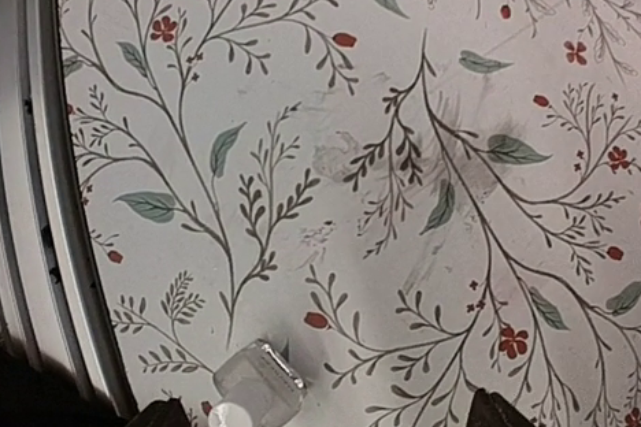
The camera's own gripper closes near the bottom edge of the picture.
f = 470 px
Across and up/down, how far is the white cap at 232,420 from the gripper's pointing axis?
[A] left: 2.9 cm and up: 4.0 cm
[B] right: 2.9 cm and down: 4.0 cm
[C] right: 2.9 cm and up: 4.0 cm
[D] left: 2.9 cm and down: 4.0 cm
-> D
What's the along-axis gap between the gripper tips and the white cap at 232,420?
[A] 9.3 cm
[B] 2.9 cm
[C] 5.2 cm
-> B
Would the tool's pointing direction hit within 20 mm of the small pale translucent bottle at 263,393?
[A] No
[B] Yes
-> A
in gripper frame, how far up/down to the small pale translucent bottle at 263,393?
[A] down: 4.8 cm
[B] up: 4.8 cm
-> A
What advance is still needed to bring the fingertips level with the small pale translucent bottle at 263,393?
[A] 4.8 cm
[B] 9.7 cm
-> A
